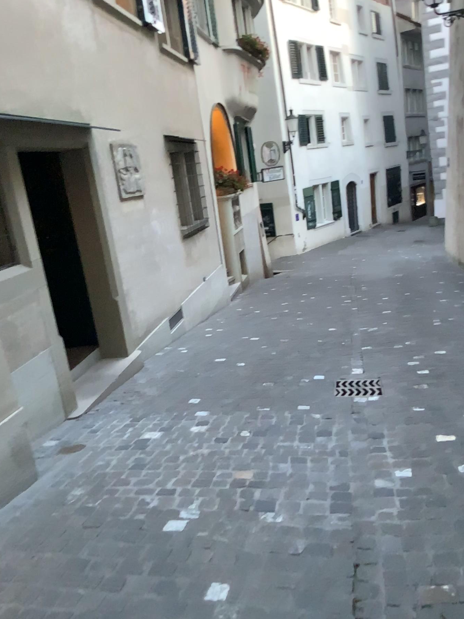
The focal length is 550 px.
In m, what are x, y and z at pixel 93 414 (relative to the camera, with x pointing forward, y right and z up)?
(4.35, -1.10, -0.84)

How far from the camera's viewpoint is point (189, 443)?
3553 millimetres

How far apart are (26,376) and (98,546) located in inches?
70.8

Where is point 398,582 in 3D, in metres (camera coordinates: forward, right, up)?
(2.03, 0.61, -1.01)

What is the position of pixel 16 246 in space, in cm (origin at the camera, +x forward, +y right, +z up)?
(399, -157, 46)

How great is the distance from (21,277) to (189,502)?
2.09m

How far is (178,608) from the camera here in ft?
6.49

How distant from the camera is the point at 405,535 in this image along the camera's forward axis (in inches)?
90.8

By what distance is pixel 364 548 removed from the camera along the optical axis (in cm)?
226

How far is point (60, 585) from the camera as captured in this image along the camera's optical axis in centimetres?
215

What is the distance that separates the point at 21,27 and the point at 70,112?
768 mm

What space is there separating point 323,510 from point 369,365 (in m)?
2.50

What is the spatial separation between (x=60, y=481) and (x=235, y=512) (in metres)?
1.11

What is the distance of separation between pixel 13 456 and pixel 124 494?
66cm

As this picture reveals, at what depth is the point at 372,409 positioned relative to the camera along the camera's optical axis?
12.7 ft

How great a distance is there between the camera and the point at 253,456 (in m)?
3.26

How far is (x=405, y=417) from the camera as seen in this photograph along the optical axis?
3646 millimetres

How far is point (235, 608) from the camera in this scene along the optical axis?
1.96 m
